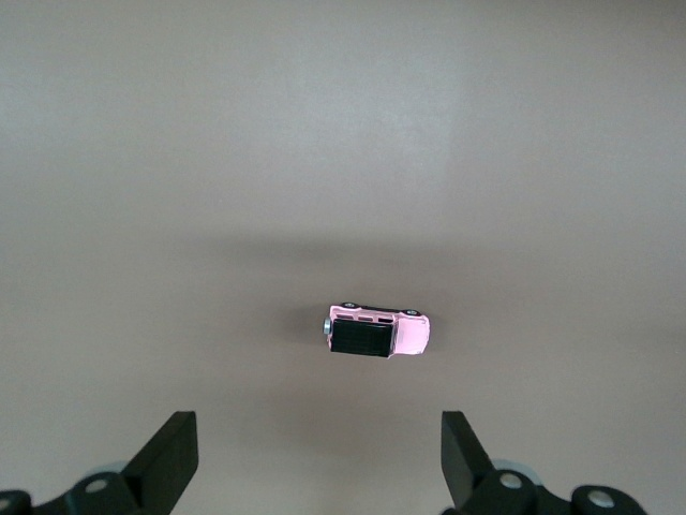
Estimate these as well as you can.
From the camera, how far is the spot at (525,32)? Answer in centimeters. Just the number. 45.7
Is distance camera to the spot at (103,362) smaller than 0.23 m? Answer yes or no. No.
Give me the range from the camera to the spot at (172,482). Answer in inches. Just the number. 5.1
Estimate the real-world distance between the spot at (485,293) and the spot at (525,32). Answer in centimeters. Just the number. 30.2
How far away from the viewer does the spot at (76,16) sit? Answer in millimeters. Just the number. 463
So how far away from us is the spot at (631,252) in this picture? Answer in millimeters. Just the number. 508
